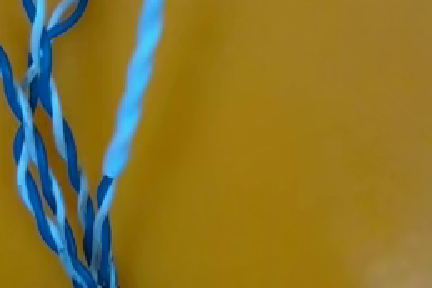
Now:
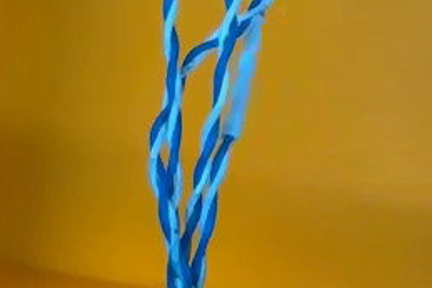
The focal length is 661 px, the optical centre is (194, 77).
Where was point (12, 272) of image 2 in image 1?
out of view
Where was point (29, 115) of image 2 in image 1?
out of view
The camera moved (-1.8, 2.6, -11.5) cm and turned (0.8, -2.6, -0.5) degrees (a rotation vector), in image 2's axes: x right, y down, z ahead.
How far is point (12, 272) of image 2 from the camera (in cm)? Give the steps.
Match in image 1: out of view, so can't triangulate
Estimated depth ≈ 22.7 cm
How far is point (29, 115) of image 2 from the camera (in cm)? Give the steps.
Match in image 1: out of view, so can't triangulate
Estimated depth ≈ 21.4 cm
